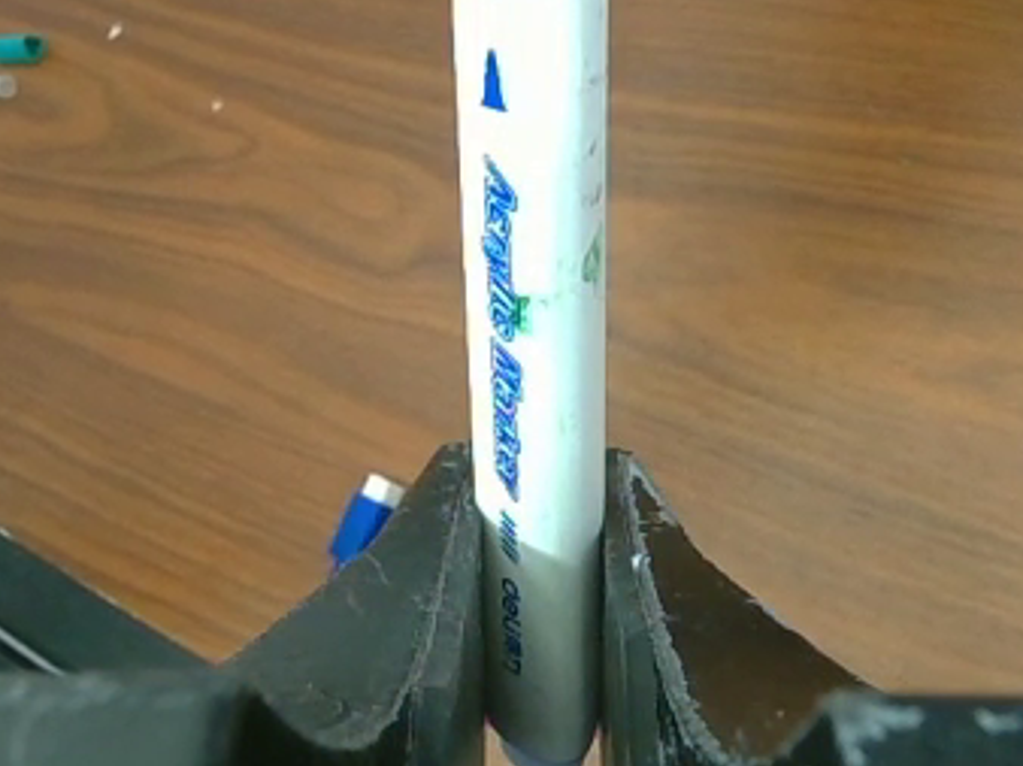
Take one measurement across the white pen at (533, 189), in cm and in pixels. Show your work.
Actual size ≈ 1.2 cm
Endpoints: (461, 189), (603, 189)
Size in pixels = 603 - 461 = 142 px
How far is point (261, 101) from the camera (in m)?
0.492
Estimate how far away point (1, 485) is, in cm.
48.0
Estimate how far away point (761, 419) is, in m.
0.357
